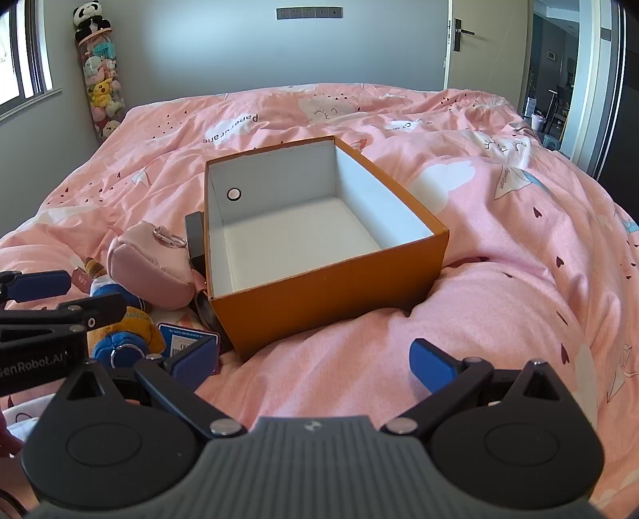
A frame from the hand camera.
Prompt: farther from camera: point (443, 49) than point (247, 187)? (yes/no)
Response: yes

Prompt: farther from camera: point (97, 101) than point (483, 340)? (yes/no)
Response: yes

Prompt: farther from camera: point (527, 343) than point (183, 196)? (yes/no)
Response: no

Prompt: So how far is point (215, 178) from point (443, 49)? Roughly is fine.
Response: The distance is about 2083 millimetres.

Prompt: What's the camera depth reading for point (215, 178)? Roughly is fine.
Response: About 442 millimetres.

